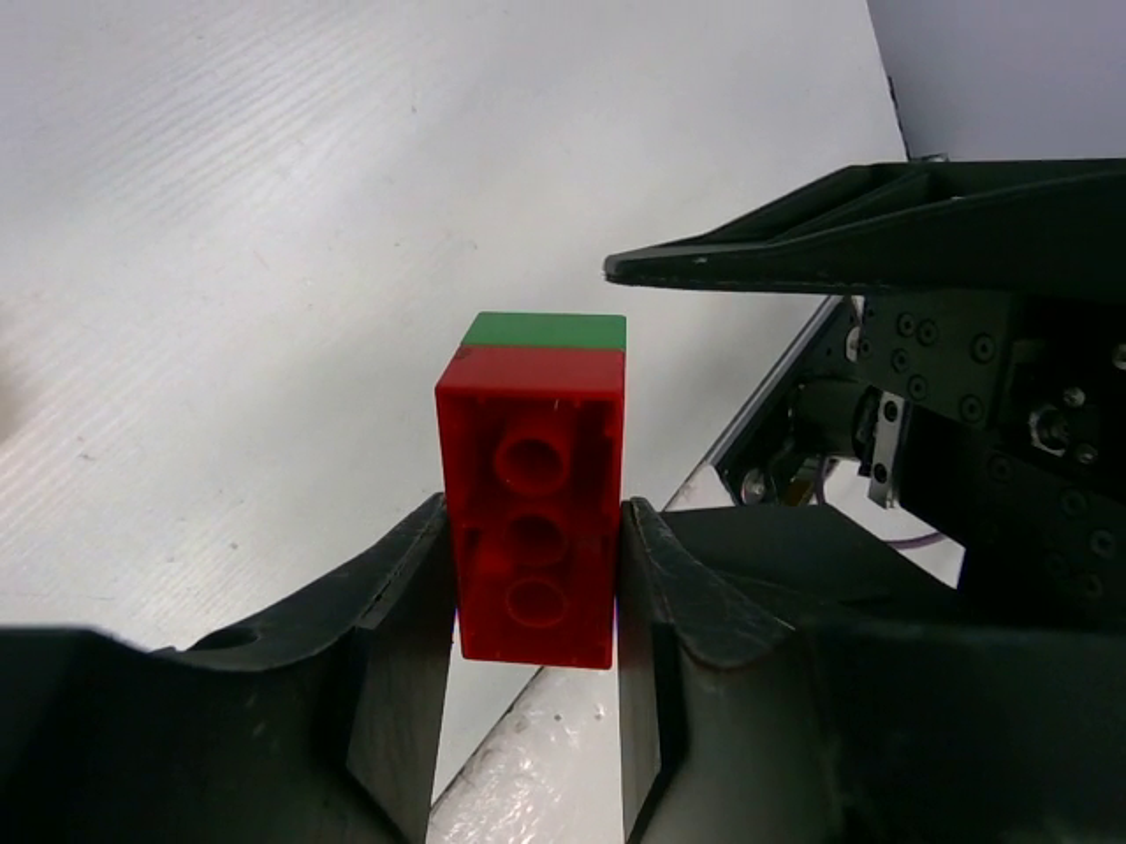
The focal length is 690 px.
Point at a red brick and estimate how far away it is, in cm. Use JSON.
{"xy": [530, 510], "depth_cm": 12.5}
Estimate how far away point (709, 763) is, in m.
0.057
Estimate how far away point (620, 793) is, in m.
0.481
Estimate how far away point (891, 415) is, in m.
0.197
